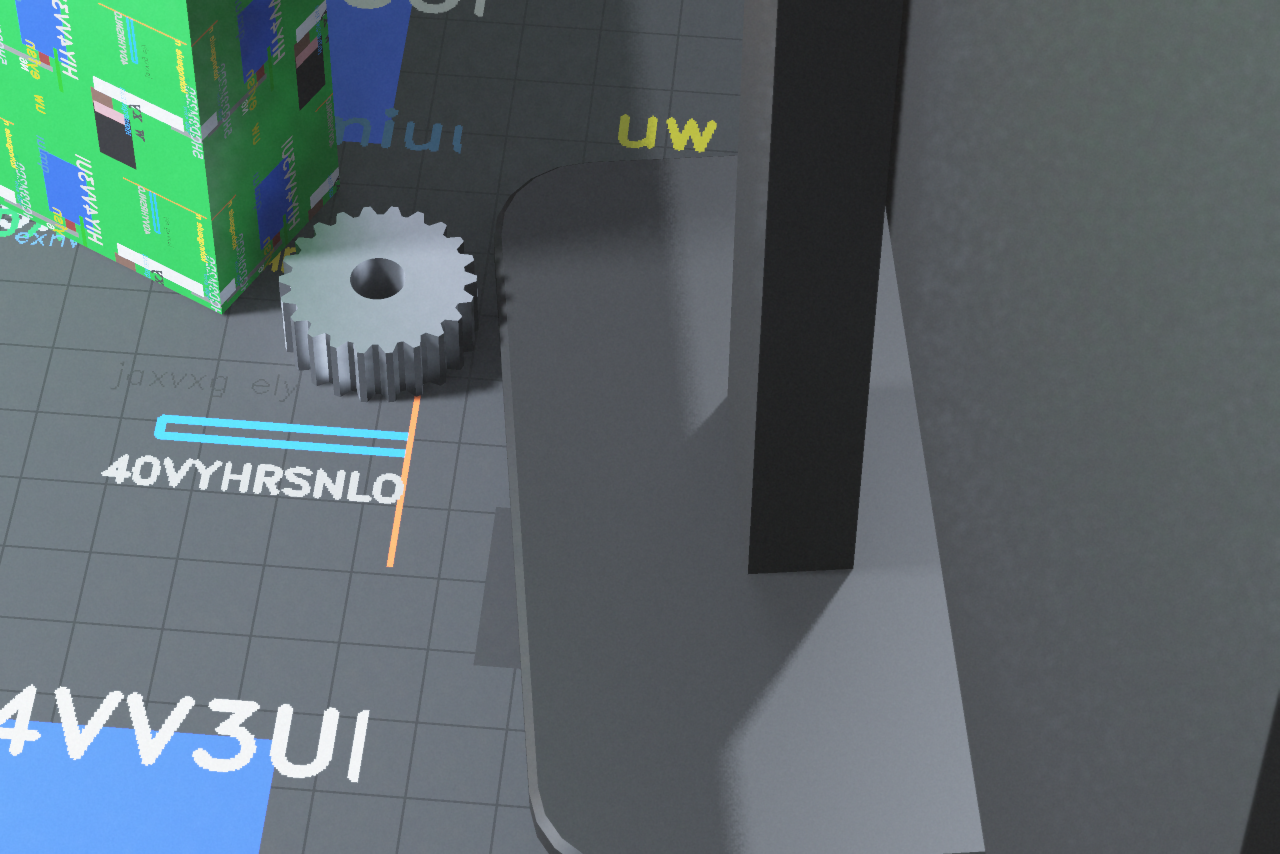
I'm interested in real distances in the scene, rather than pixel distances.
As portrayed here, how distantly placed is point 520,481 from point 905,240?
163 millimetres

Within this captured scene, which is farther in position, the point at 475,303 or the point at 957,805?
the point at 475,303

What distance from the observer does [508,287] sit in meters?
0.941

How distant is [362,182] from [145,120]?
0.086 m

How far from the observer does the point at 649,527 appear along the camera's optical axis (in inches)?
35.14

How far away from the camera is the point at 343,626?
0.885 metres

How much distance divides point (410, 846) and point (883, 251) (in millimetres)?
207

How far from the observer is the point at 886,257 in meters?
0.948

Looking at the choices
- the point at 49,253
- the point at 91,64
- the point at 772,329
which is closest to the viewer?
the point at 772,329

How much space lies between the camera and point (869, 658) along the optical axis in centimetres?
86.9

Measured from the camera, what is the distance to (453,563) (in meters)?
0.898

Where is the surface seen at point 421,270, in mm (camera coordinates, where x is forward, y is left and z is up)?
(932, 54, 39)

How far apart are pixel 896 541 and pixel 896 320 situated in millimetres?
70

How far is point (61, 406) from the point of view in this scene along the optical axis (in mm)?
928

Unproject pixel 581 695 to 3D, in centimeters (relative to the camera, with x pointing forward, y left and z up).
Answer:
(86.1, 1.3, -6.2)

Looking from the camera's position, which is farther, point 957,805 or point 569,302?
point 569,302

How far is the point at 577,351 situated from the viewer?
92.7 cm

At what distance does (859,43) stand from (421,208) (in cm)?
24.3

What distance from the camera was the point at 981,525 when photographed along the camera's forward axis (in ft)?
2.235

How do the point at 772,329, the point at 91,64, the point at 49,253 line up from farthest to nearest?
1. the point at 49,253
2. the point at 91,64
3. the point at 772,329

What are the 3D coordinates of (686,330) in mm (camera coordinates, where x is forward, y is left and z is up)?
(932, -12, 24)

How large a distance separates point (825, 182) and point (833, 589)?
13.4 centimetres
